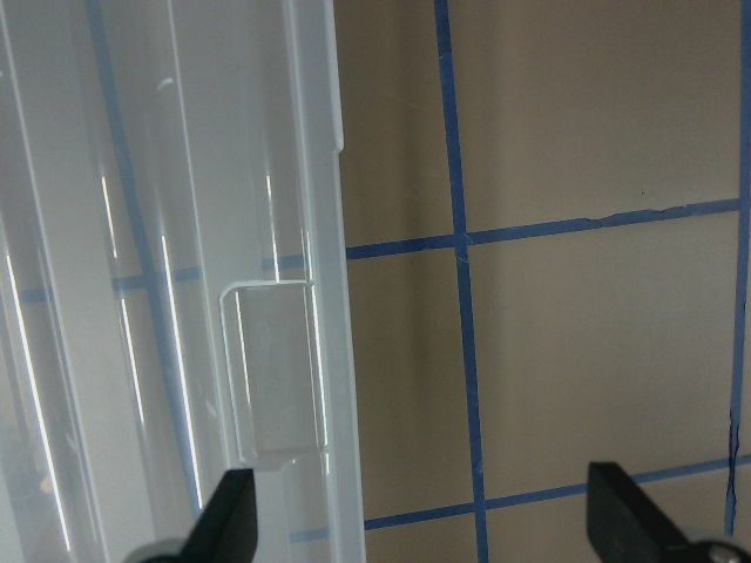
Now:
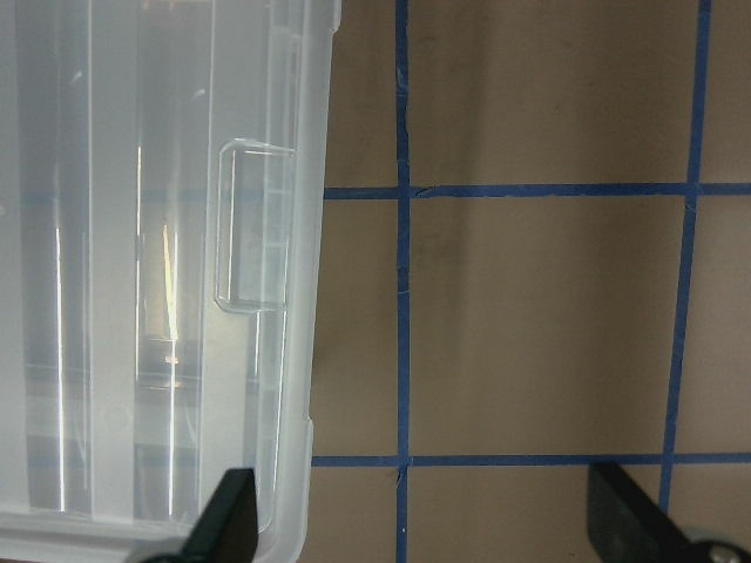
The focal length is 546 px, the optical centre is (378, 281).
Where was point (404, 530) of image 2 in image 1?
out of view
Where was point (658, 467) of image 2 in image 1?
[471, 515]
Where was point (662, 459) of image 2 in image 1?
[474, 507]
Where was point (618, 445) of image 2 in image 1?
[428, 500]
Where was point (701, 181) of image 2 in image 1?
[468, 230]
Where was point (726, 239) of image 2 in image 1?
[504, 285]
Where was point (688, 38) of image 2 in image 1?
[431, 82]
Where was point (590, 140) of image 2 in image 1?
[345, 201]
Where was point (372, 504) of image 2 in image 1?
out of view
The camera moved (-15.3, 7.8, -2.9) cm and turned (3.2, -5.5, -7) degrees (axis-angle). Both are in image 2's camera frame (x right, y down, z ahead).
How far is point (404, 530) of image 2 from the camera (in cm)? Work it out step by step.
Same point in image 1: out of view, so can't triangulate
Depth by eye ≈ 50.8 cm
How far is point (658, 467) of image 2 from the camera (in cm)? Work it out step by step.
Same point in image 1: (471, 515)
Lens distortion: small
Corrected for the turn = (471, 515) rotated by (-3.2, 5.5, 7) degrees = (496, 570)
Parallax in x = 496 − 658 = -162 px
Pixels from centre = 496 − 378 = 118 px
Depth = (focal length × move right − pixels from centre × move ahead) / parallax = (546 × (-15.3) − 118 × (-2.9)) / (-162) = (-8353.8 − (-342.2)) / (-162) = -8011.6 / (-162) = 49.5 cm
